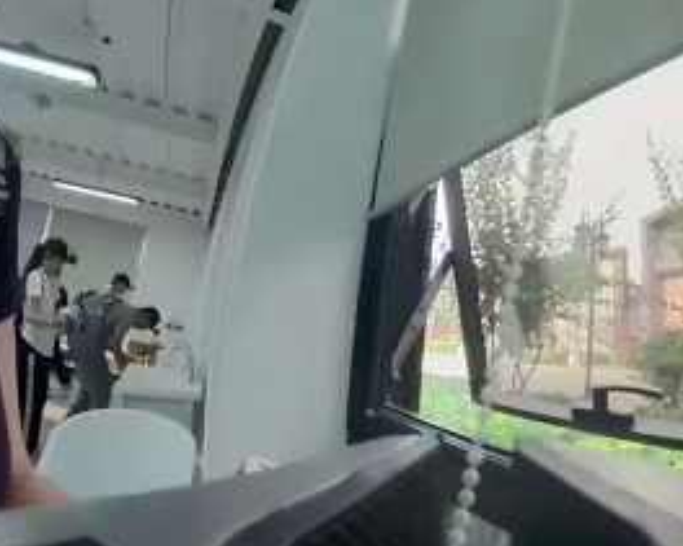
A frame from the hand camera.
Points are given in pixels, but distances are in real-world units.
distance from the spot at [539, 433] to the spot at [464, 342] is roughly 0.267 m
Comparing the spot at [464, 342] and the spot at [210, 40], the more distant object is the spot at [210, 40].
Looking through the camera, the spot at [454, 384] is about 0.838 m away.
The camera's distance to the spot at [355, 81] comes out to 0.814 m.
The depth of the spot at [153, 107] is 3.276 m.
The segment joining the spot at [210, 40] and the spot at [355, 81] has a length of 2.024 m.
